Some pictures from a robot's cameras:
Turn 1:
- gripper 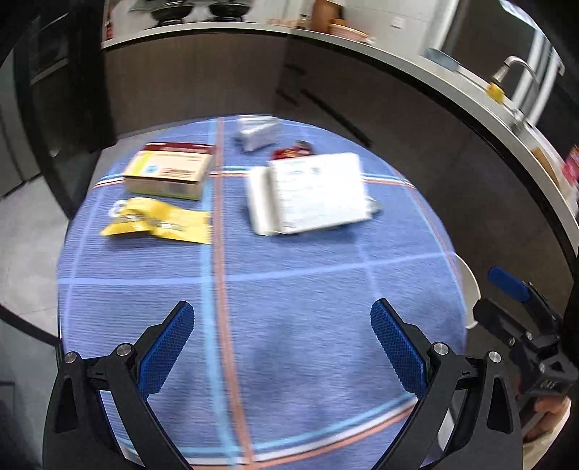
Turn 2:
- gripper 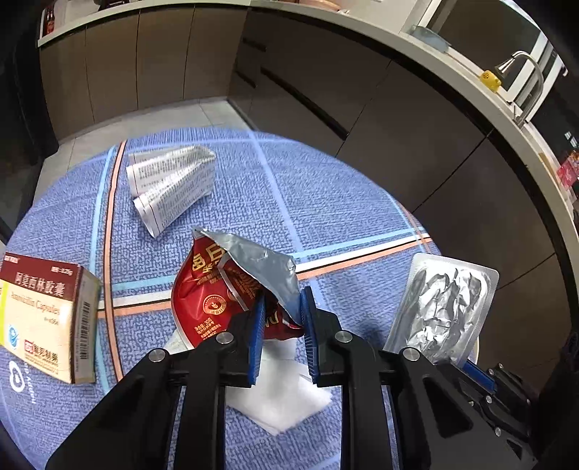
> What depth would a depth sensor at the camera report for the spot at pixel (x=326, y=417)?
11.9 centimetres
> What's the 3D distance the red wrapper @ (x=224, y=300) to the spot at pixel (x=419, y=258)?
11.9 centimetres
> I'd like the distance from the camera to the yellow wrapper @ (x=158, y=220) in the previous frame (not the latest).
19.3 centimetres
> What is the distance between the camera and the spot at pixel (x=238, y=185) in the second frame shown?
19.9 centimetres
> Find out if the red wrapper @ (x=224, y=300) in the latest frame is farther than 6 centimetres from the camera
yes
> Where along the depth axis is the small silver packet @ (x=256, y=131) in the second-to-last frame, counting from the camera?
29.6 centimetres
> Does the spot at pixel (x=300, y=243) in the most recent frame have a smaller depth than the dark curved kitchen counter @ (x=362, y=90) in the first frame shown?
yes
